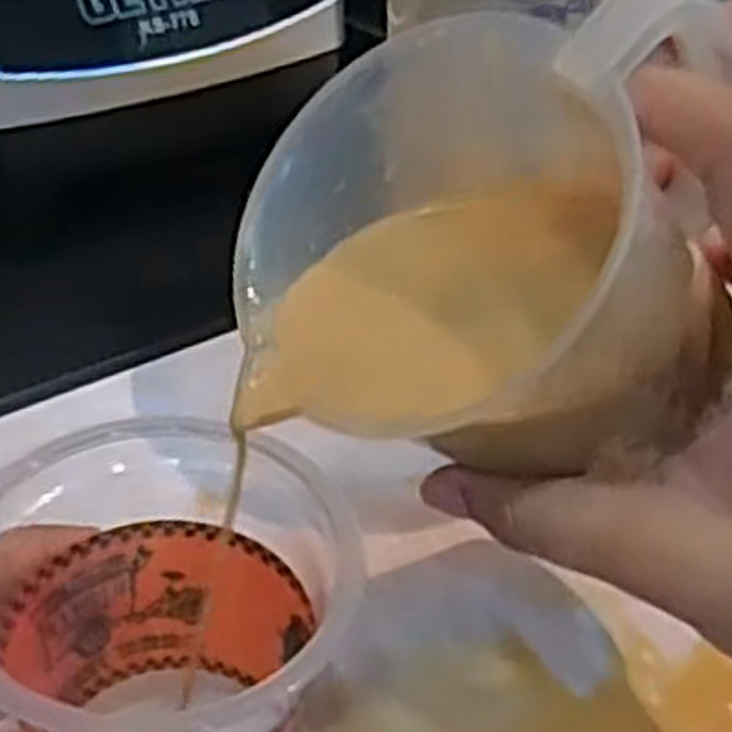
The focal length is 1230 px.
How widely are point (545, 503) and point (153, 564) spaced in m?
0.108

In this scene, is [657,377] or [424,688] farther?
[424,688]

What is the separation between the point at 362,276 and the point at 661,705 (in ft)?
0.559

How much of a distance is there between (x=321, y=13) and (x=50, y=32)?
0.119m

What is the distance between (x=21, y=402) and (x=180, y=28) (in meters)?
0.168

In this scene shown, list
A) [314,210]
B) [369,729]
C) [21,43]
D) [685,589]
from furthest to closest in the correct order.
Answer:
[21,43], [369,729], [314,210], [685,589]

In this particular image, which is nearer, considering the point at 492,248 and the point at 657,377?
the point at 657,377

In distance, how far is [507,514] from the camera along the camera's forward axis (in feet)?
0.925

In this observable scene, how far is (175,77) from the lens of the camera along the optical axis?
0.506 m

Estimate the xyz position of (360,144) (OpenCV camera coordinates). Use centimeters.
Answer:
(-0.1, -5.3, 29.3)

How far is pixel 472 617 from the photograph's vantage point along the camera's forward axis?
0.390 meters

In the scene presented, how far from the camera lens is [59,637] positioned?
0.313 meters

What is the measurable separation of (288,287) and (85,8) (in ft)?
0.821

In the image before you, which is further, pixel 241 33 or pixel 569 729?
pixel 241 33

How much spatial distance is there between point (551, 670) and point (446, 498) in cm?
10.7

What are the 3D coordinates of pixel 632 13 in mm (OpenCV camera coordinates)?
(54, -71, 252)

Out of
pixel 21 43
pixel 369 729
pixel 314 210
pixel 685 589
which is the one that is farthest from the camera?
pixel 21 43

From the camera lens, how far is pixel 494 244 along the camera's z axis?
296 mm

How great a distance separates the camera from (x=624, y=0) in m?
0.254

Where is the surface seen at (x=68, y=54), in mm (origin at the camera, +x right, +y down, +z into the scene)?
(-118, -124, 483)

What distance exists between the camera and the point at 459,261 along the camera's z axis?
0.957 ft

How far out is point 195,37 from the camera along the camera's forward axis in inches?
19.91

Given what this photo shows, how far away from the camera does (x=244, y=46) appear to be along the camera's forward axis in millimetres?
519
